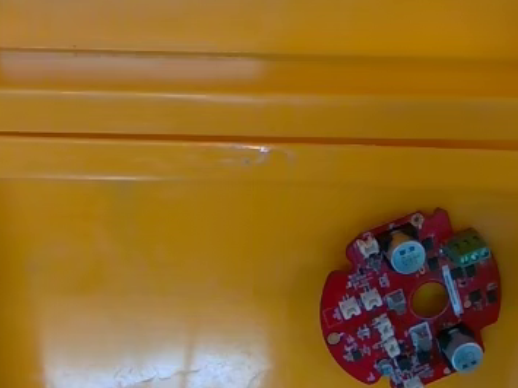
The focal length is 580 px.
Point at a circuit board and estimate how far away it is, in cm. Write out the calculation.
Pixel: (371, 318)
Edge pixels: (325, 343), (496, 265)
Apparent size = sqrt((496 - 325)**2 + (343 - 265)**2) = 188 px
Actual size ~ 9.1 cm
Distance = focal length * actual size / apparent size = 580 * 9.1 / 188 = 28.1 cm
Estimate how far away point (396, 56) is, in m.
0.250
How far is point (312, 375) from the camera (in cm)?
29.6
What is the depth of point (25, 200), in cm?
26.2
